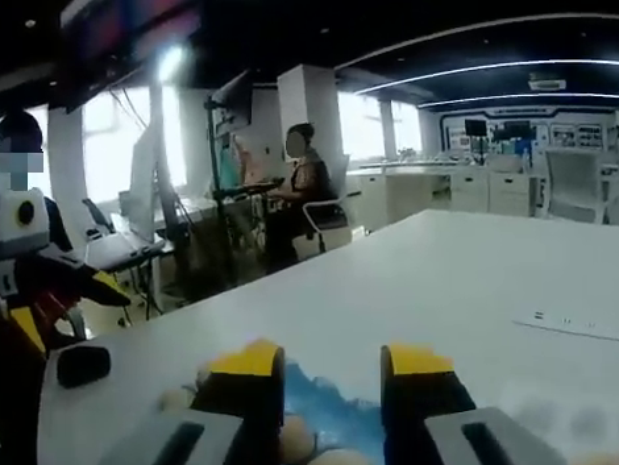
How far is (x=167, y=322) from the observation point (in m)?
0.411

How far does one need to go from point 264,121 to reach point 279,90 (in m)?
0.658

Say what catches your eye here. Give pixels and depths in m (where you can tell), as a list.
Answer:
- blue egg tray (325, 402): 0.209 m
- thin paper strip (592, 329)
- white tray (563, 426)

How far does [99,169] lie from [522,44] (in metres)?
6.661

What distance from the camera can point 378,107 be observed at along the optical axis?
5341mm

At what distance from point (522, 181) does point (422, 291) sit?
2.164 meters

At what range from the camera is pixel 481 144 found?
178.04 inches

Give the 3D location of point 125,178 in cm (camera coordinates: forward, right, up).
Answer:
(350.6, -282.0, 77.0)

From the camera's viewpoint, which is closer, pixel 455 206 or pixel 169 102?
pixel 455 206

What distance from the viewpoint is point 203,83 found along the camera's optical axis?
4.010 meters

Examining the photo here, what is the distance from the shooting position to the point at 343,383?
0.256 metres

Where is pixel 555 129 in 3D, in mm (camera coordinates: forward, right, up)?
(4567, 6143, 2526)

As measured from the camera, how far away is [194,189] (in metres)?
4.195

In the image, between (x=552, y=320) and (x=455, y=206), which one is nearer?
(x=552, y=320)

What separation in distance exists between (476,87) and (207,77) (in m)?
5.468

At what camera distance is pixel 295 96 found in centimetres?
403.2

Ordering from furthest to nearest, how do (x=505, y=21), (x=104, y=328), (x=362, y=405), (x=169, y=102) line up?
(x=169, y=102) > (x=505, y=21) > (x=104, y=328) > (x=362, y=405)

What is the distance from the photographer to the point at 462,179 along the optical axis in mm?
2273
